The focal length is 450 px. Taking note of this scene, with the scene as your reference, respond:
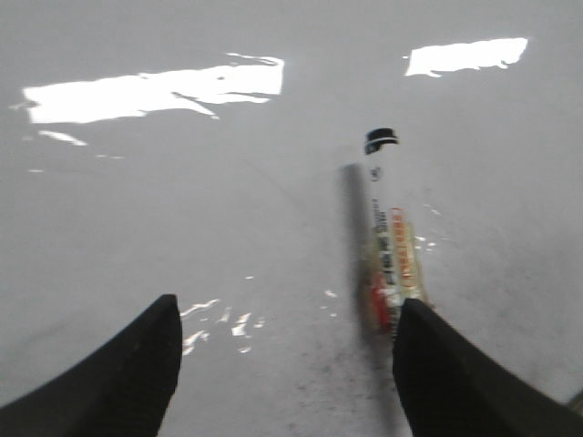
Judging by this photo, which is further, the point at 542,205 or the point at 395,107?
the point at 542,205

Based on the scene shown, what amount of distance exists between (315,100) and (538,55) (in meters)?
0.208

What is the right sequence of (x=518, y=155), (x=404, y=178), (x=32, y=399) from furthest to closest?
(x=518, y=155)
(x=404, y=178)
(x=32, y=399)

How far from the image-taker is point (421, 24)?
277 millimetres

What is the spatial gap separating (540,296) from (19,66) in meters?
0.285

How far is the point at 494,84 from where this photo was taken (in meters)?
0.299

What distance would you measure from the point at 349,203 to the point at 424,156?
0.205 feet

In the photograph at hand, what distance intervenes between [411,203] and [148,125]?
0.450 ft

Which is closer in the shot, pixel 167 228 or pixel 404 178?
pixel 167 228

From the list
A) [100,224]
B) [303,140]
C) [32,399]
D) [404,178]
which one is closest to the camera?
[32,399]

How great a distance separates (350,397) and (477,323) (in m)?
0.088

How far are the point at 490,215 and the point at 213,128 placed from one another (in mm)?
171

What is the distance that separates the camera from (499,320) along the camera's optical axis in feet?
0.806

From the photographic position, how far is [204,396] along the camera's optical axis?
0.166m

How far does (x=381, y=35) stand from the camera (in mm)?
258

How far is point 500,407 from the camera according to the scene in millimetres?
69

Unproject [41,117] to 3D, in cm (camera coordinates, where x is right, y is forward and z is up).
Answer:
(-9.0, 16.3, 3.0)

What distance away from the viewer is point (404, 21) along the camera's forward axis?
0.270 m

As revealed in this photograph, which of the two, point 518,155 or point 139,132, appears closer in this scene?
point 139,132

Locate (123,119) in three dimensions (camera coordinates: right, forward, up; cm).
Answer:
(-6.6, 17.7, 3.2)

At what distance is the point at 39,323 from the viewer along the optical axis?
0.148 meters

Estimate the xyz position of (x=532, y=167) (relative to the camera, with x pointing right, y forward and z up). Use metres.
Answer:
(0.157, 0.296, 0.022)

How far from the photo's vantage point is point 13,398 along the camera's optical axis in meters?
0.141
